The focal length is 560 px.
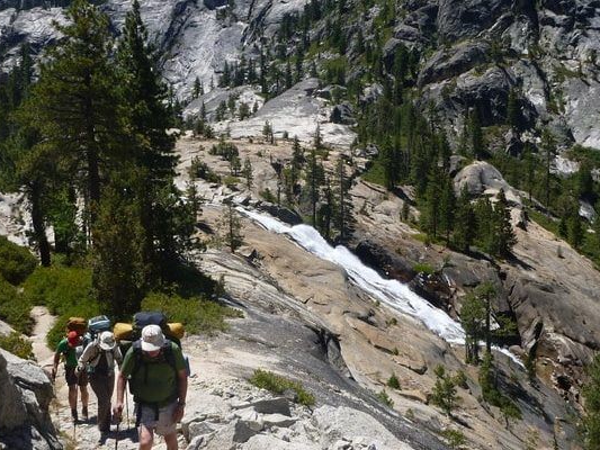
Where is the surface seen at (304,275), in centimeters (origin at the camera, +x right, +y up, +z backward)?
(39, -418, -4656)

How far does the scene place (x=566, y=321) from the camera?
64285 millimetres

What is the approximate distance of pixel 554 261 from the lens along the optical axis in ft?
256

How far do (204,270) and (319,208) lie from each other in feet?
151

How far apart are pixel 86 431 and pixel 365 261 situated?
61.9 m

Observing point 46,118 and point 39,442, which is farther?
point 46,118

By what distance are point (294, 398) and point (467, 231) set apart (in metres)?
66.0

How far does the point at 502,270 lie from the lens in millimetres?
71517

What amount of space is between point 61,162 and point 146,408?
19.9 meters

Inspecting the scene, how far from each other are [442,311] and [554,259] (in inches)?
944

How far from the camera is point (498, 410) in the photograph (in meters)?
42.6

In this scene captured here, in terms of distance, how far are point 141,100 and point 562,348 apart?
52996 mm

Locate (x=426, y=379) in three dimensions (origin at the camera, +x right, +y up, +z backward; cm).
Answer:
(855, -1048, -3767)

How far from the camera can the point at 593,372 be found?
140ft

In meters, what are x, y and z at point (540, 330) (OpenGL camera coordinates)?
(27.76, -12.13, -63.79)

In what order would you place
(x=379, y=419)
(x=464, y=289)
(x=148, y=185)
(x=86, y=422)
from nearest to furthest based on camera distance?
(x=86, y=422) → (x=379, y=419) → (x=148, y=185) → (x=464, y=289)

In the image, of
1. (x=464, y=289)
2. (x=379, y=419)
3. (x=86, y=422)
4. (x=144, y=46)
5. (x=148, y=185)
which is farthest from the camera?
(x=464, y=289)

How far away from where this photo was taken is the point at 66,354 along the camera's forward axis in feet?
38.7

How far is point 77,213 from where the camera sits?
32.4 metres

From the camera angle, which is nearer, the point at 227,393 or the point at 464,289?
the point at 227,393

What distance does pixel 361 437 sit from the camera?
11132 millimetres

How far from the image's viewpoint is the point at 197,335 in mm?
19063
